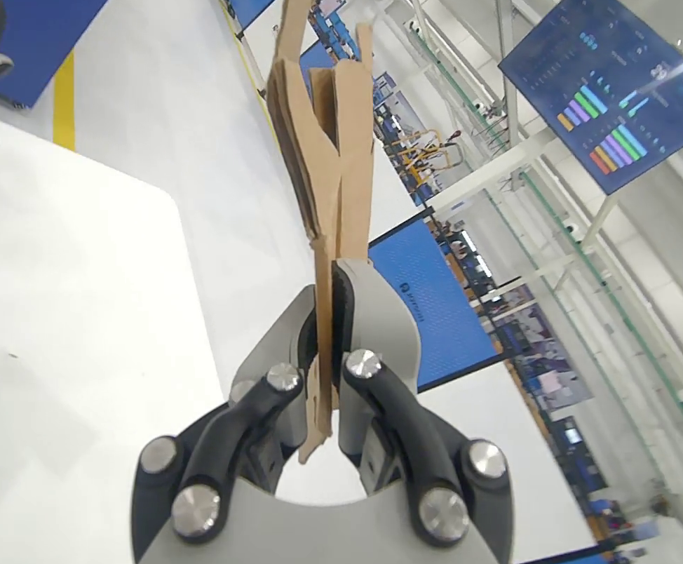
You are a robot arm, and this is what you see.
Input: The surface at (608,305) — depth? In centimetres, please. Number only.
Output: 434.4
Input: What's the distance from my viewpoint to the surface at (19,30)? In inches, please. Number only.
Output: 42.3
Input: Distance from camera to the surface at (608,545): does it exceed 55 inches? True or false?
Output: true
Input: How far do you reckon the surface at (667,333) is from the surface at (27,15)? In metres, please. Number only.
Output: 5.990
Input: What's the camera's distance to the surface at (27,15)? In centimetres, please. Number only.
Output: 104.5
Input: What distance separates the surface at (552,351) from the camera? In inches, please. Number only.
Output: 168.7
